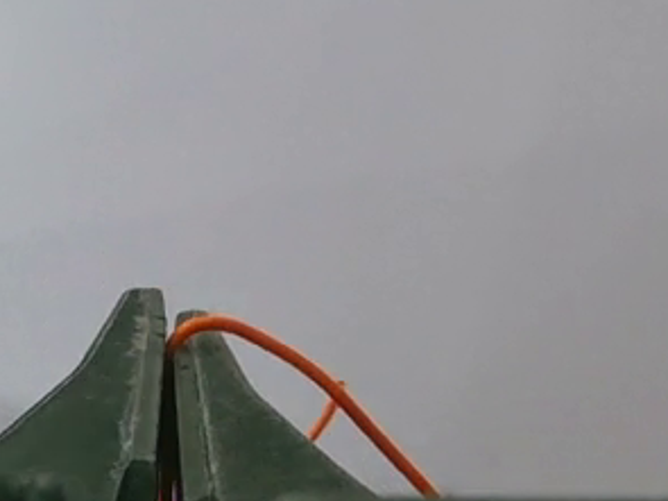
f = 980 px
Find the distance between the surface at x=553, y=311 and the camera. 72.6 centimeters
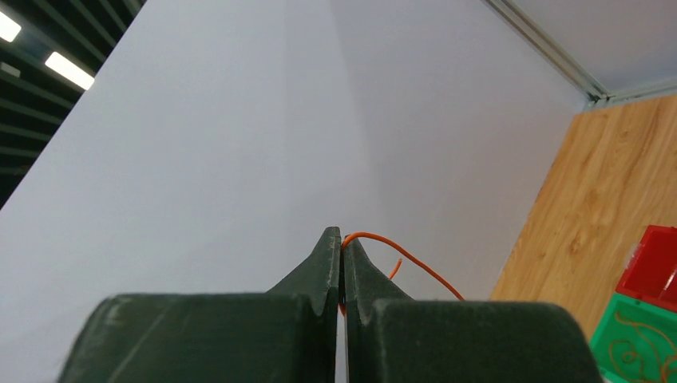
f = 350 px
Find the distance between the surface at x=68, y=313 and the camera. 57.4 centimeters
